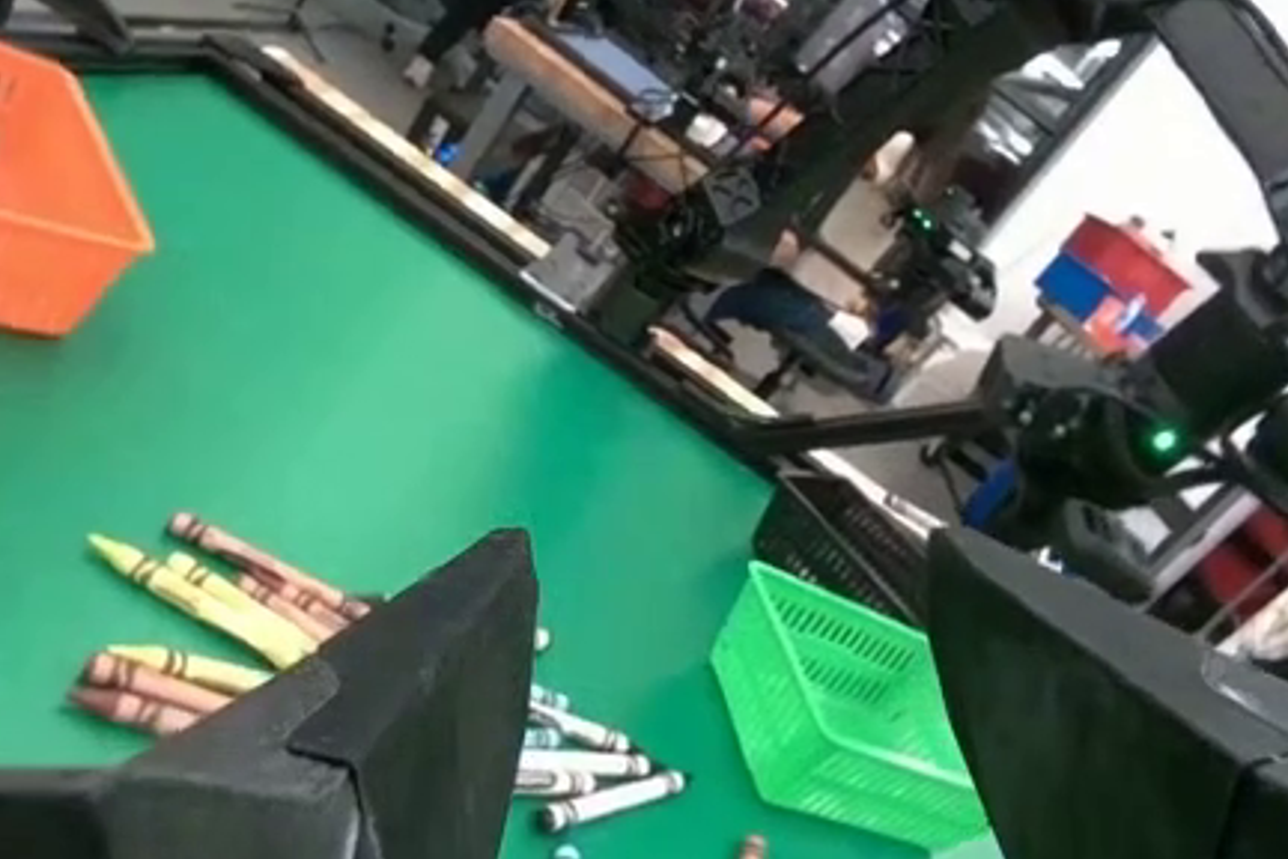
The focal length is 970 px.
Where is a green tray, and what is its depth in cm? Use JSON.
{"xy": [866, 762], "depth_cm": 39.0}
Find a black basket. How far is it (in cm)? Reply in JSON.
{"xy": [827, 538], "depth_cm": 57.2}
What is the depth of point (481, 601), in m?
0.085
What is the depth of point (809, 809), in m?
0.413
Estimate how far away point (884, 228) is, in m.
1.979
